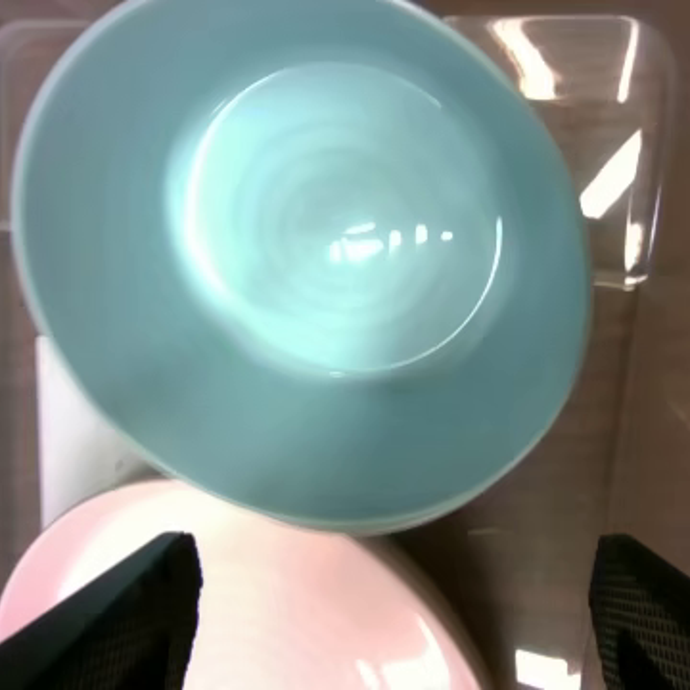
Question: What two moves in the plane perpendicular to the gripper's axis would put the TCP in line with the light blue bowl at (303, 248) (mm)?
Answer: Go 25 mm left and 20 mm up.

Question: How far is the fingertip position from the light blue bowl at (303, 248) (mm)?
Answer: I'd put it at 111 mm.

